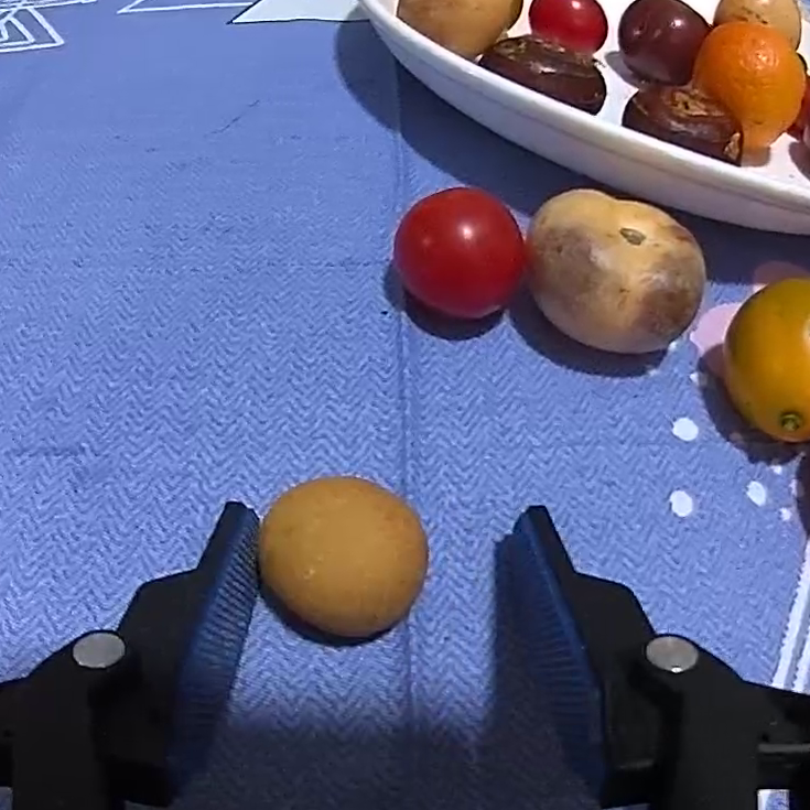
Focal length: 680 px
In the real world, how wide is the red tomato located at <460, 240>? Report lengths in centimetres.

3.0 centimetres

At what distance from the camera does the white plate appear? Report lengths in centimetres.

15.7 centimetres

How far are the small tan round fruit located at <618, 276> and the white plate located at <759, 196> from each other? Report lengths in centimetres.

5.7 centimetres

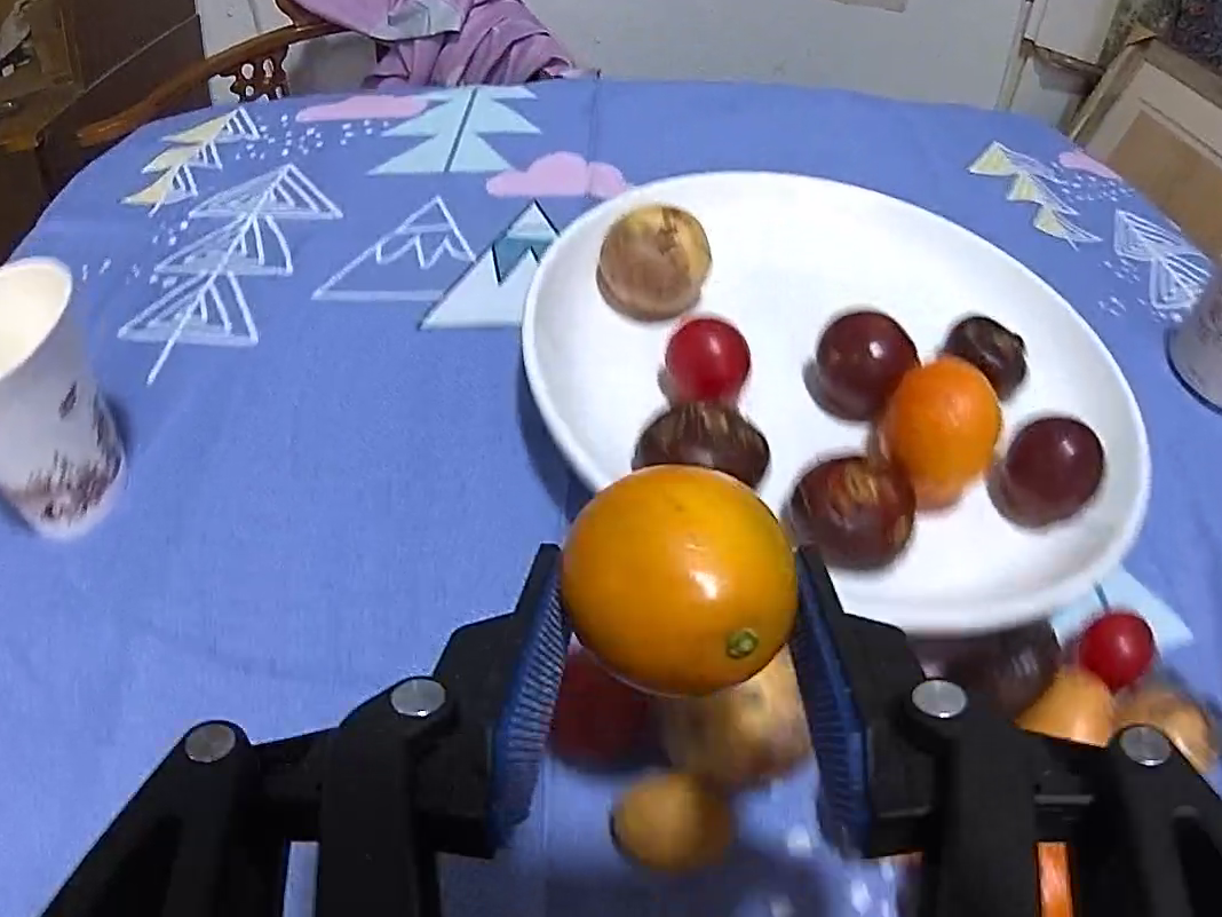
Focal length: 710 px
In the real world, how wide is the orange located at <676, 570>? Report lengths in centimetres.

3.6 centimetres

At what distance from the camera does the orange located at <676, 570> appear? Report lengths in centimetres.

9.6 centimetres

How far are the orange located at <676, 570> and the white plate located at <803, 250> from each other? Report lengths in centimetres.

27.4 centimetres

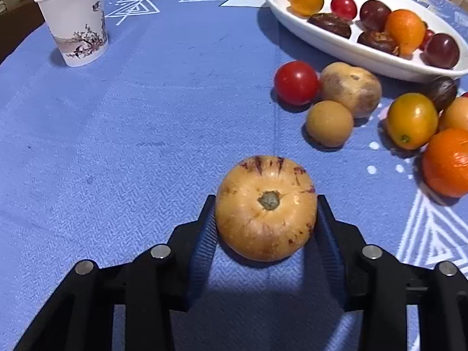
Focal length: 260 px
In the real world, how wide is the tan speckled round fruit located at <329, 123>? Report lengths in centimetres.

2.8 centimetres

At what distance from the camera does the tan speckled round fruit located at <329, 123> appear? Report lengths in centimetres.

15.0 centimetres

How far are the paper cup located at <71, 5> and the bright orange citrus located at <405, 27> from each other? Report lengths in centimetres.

30.4 centimetres

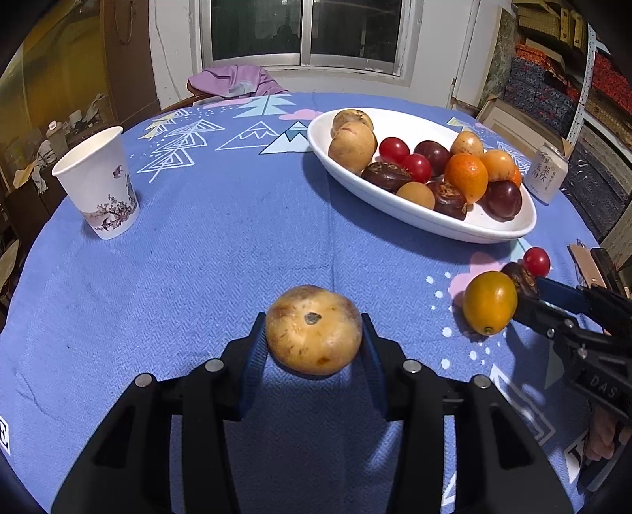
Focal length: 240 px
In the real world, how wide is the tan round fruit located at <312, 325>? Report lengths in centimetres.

4.3 centimetres

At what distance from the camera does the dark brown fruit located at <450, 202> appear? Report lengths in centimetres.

15.9 centimetres

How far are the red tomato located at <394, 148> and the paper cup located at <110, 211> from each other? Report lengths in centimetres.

26.1 centimetres

